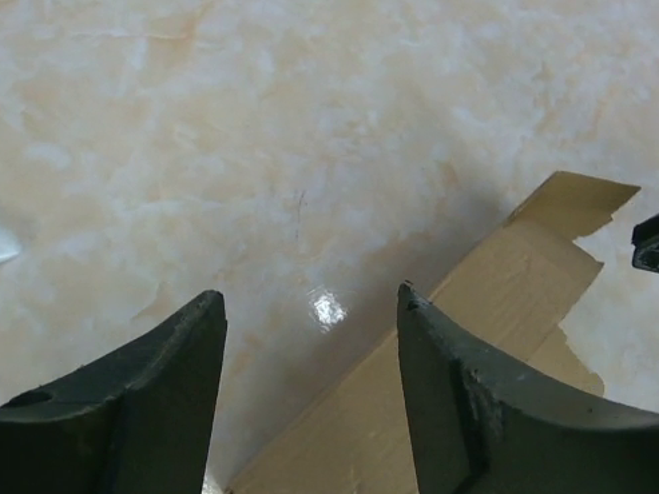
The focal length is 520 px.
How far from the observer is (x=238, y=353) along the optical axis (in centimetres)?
29.4

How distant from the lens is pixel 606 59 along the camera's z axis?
1.501 feet

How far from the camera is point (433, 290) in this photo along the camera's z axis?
9.65 inches

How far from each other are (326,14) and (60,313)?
273 millimetres

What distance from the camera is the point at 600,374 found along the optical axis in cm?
36.5

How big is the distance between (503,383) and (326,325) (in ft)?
0.771

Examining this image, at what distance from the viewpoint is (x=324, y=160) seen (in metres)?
0.345

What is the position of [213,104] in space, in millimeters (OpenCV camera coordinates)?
(-75, -92, 332)

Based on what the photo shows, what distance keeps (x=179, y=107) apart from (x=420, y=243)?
0.179 meters

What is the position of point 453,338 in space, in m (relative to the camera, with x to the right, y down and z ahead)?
(0.025, 0.018, 0.106)

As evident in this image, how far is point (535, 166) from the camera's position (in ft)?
1.308

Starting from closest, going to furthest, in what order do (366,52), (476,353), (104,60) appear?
(476,353), (104,60), (366,52)

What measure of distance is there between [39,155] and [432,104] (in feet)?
0.871

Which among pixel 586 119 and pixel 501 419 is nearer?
pixel 501 419

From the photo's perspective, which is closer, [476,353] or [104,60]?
[476,353]

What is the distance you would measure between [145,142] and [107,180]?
0.109 feet

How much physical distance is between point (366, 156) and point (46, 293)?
214 millimetres

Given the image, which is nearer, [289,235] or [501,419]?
[501,419]

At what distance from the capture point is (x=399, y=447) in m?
0.206

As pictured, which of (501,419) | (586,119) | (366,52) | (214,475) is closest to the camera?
(501,419)

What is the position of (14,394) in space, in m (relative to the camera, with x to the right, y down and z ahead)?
(-0.158, 0.074, 0.254)

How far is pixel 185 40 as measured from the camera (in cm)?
33.9

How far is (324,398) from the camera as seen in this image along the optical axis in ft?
0.699
